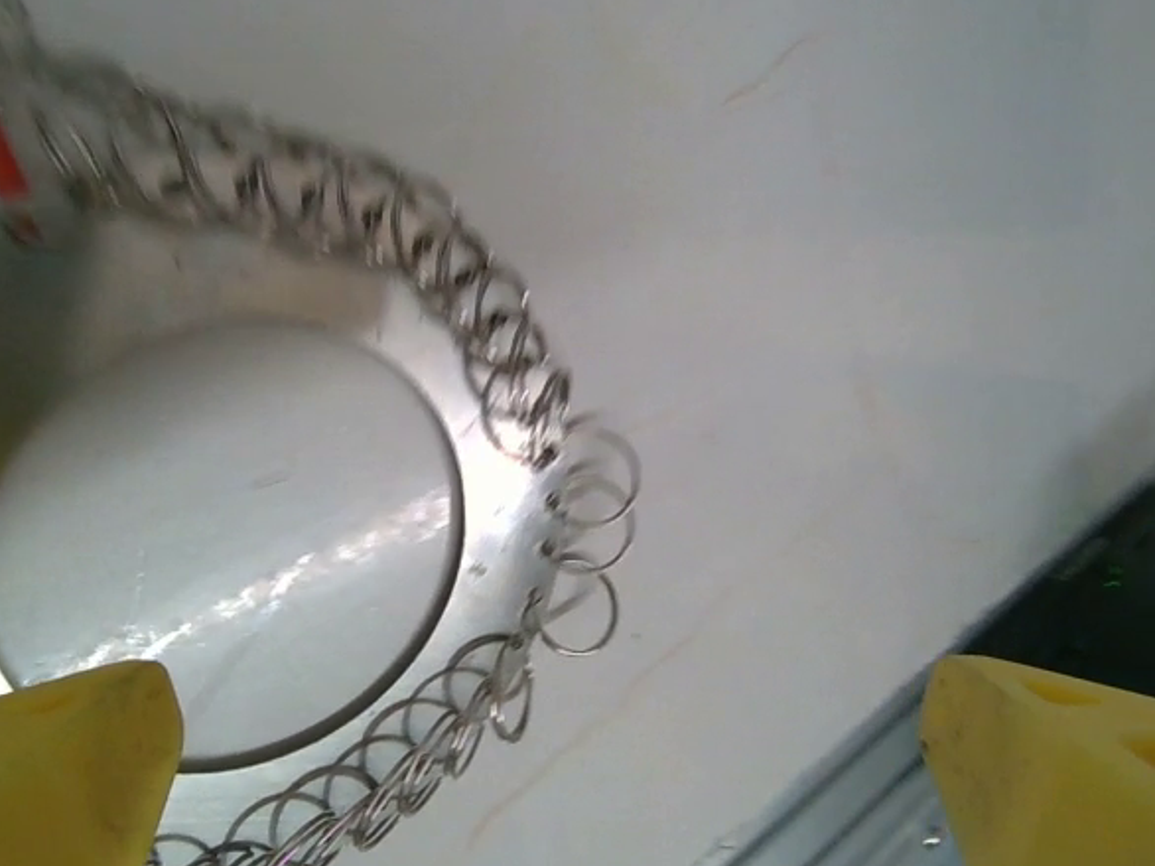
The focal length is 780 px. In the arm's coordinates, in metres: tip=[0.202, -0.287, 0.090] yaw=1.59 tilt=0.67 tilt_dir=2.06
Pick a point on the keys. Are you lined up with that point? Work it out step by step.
Keys: at (586, 529)
Going straight down, the gripper lands at: (327, 535)
Error right in the picture: about 0.066 m
Error up in the picture: about -0.012 m
Picture right, in the arm's axes = (cos(yaw), sin(yaw)) = (cos(1.59), sin(1.59)) = (-0.019, 1.000)
Picture up, in the arm's axes = (-sin(yaw), cos(yaw)) = (-1.000, -0.019)
Move = error right * picture right + error up * picture up = 0.066 * (-0.019, 1.000) + (-0.012) * (-1.000, -0.019) = (0.011, 0.066) m
Goal = tip + move = (0.202, -0.287) + (0.011, 0.066) = (0.213, -0.221) m
Distance to move = sqrt(0.011^2 + 0.066^2) = 0.067 m
Lined up (within 0.02 m)? 0.067 >= 0.02, so no
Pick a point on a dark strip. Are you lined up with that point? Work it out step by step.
Dark strip: at (1069, 588)
Going straight down, the gripper lands at: (327, 535)
Error right in the picture: about 0.336 m
Error up in the picture: about -0.091 m
Picture right, in the arm's axes = (cos(yaw), sin(yaw)) = (cos(1.59), sin(1.59)) = (-0.019, 1.000)
Picture up, in the arm's axes = (-sin(yaw), cos(yaw)) = (-1.000, -0.019)
Move = error right * picture right + error up * picture up = 0.336 * (-0.019, 1.000) + (-0.091) * (-1.000, -0.019) = (0.085, 0.338) m
Goal = tip + move = (0.202, -0.287) + (0.085, 0.338) = (0.287, 0.051) m
Distance to move = sqrt(0.085^2 + 0.338^2) = 0.349 m
Lined up (within 0.02 m)? 0.349 >= 0.02, so no
